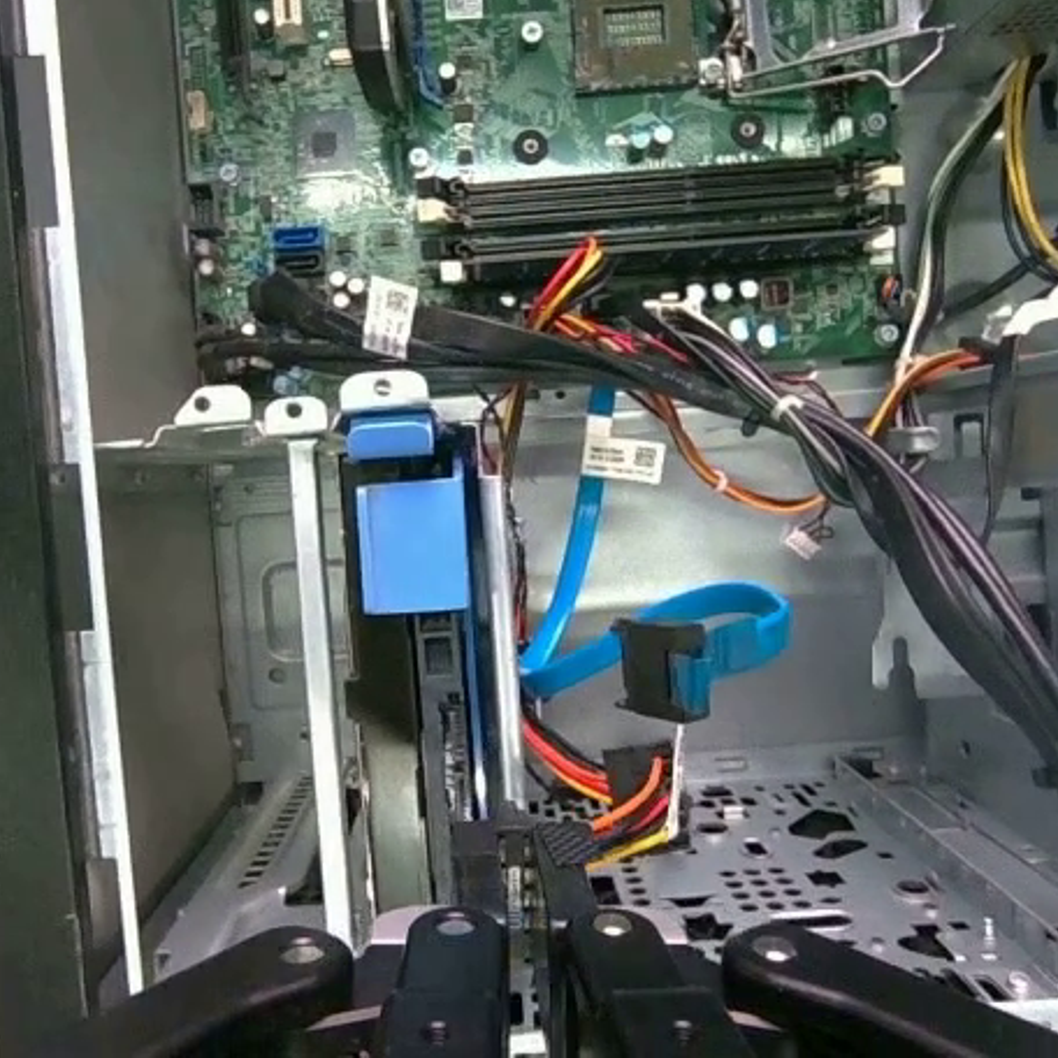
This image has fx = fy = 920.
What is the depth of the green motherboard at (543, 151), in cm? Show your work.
Actual size ≈ 24.2 cm
Opposite edges: (186, 151), (894, 151)
Size in the image = 894 − 186 = 708 px
Depth = focal length × actual size ÷ size in the image = 920 × 24.2 ÷ 708 = 31.4 cm
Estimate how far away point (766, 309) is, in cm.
31.4
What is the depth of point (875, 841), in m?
0.27
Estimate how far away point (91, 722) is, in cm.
17.5
